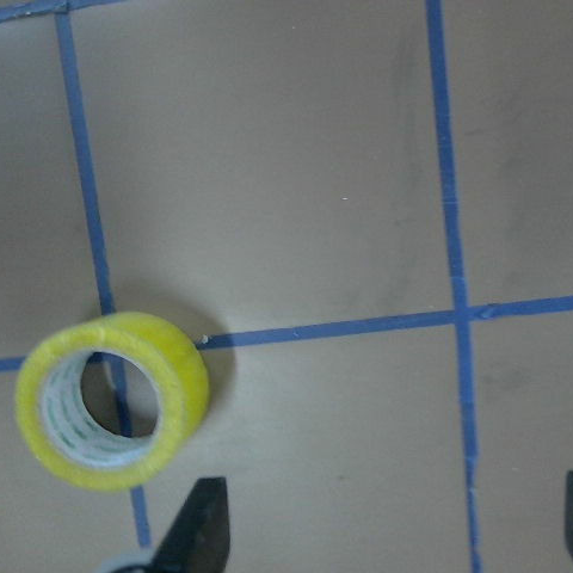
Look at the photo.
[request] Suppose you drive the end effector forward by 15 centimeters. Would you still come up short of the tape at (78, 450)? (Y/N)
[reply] Y
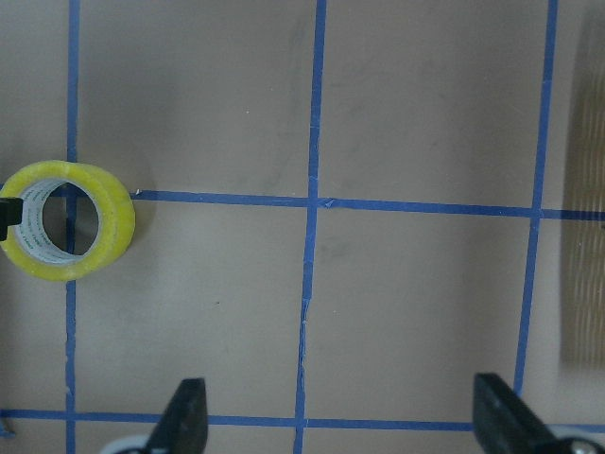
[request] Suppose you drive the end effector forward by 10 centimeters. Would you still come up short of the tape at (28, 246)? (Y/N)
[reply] Y
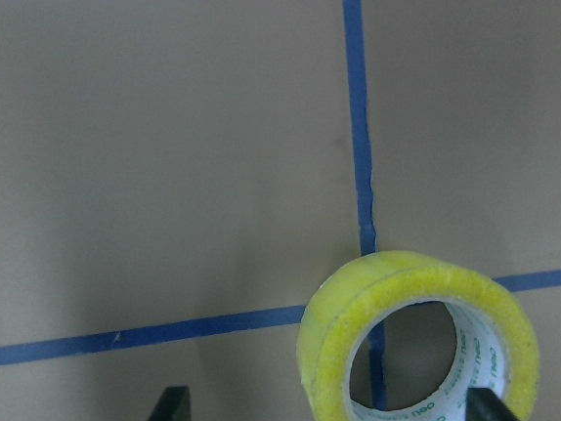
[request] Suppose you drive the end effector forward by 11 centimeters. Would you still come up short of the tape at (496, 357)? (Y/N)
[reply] N
